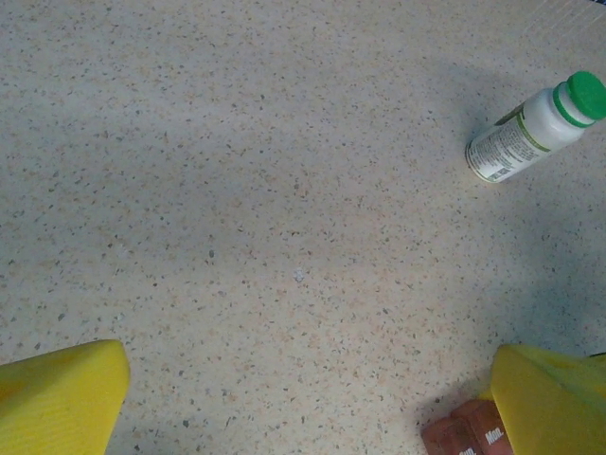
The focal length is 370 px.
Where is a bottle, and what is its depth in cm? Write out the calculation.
Pixel: (552, 118)
Edges: (524, 103), (551, 153)
Apparent span = sqrt((551 - 524)**2 + (153 - 103)**2) = 57 px
Actual span ~ 4.6 cm
Depth = focal length * actual span / apparent span = 370 * 4.6 / 57 = 29.9 cm
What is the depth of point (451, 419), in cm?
26.2
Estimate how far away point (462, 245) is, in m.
0.324
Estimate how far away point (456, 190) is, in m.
0.343
